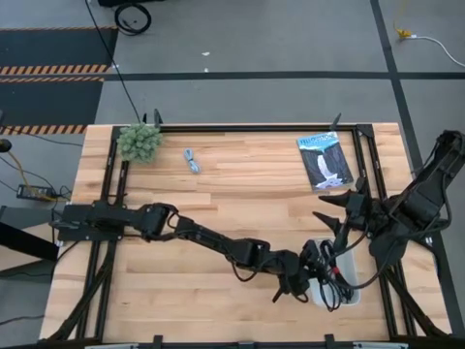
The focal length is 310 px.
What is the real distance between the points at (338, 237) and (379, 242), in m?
0.096
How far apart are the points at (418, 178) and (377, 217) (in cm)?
25.5
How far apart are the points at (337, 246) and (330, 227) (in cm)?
7.6
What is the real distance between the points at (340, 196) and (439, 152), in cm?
28.1
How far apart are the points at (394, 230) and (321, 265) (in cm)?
30.6
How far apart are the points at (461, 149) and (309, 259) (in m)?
0.430
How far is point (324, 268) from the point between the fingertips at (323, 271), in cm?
2.8
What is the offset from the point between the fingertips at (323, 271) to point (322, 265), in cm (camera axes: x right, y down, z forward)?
-0.7, -2.4, -1.6
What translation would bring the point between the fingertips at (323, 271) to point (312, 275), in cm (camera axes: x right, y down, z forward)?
-3.2, 1.0, -0.3
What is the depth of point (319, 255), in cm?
79.9
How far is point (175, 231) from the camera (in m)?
0.724
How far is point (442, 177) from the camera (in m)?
0.644
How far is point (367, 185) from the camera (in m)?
0.719
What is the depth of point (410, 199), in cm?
61.8
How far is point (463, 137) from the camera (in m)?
0.736
